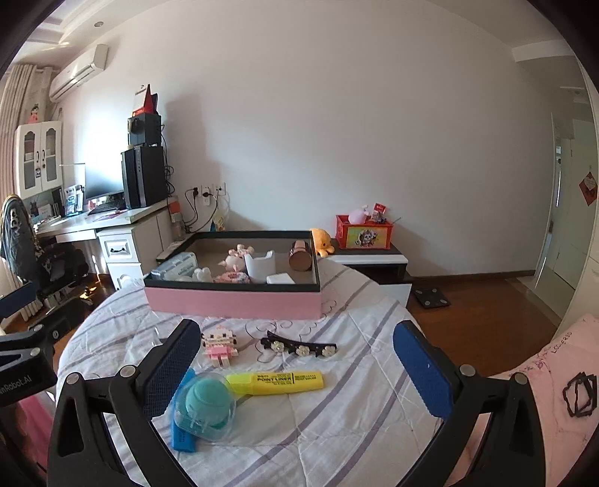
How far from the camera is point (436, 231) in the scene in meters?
1.539

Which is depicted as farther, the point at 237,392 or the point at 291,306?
the point at 291,306

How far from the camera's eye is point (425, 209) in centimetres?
147.3

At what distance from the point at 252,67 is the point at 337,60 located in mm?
549

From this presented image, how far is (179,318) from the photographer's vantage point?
0.314 m

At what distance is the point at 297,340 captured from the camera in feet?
0.930

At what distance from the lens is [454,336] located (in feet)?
3.773

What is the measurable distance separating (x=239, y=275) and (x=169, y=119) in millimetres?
1479

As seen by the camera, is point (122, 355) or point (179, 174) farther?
point (179, 174)

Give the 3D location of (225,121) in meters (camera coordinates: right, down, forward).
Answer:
(-0.444, -0.859, 1.237)

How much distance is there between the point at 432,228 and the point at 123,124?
250.8 cm

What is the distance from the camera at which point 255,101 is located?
1.194m

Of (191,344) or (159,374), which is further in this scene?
(191,344)

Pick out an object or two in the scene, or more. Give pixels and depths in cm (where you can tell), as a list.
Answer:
- clear case (208, 406)
- pink box (232, 301): 31.5 cm
- red toy box (363, 232): 132.5 cm
- yellow highlighter (277, 381): 21.1 cm
- blue highlighter (181, 433): 14.3 cm
- black flowered hair clip (299, 346): 26.2 cm

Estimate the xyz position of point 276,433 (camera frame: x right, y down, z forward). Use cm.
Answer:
(-1.7, 16.1, 16.4)

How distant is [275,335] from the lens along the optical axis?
0.281 meters

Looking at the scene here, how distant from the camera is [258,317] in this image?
324 millimetres

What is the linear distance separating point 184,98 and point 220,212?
0.867m
